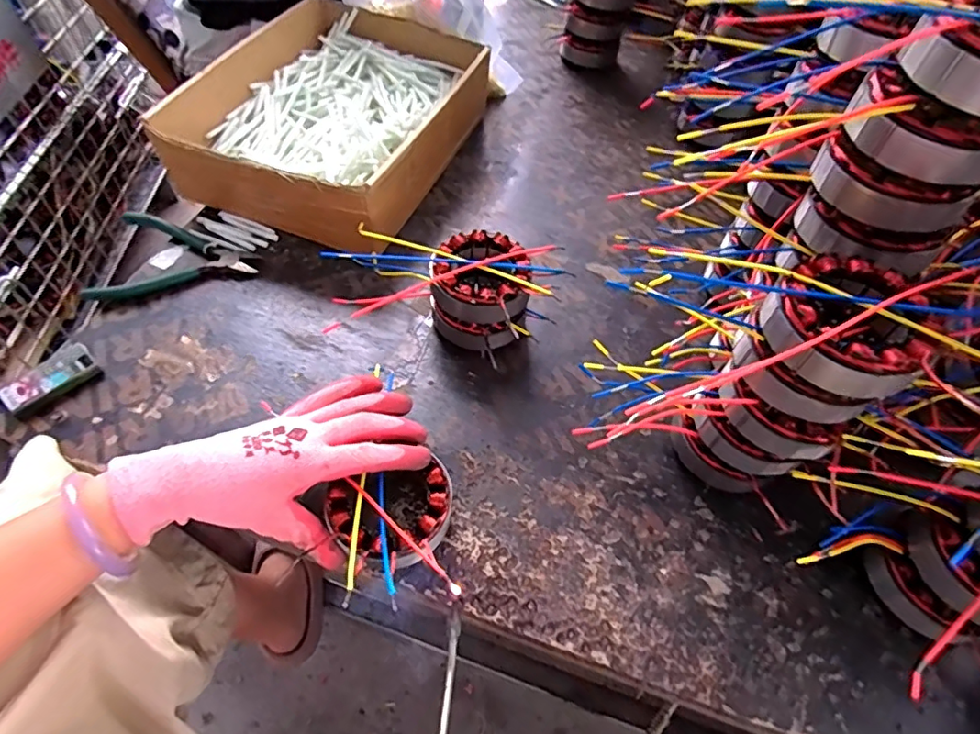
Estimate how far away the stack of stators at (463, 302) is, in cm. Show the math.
Opposite edges: (321, 253), (527, 326)
Actual size across the view ≈ 19.8 cm
Size in the image = √((527 − 321)² + (326 − 253)²) = 219 px
Focal length ≈ 540 px
Distance from the camera = focal length × actual size / size in the image = 540 × 19.8 / 219 = 48.8 cm
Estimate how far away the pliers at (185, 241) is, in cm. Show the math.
Opposite edges: (80, 293), (255, 256)
Actual size across the view ≈ 17.3 cm
Size in the image = √((255 − 80)² + (293 − 256)²) = 179 px
Distance from the camera = focal length × actual size / size in the image = 540 × 17.3 / 179 = 52.2 cm
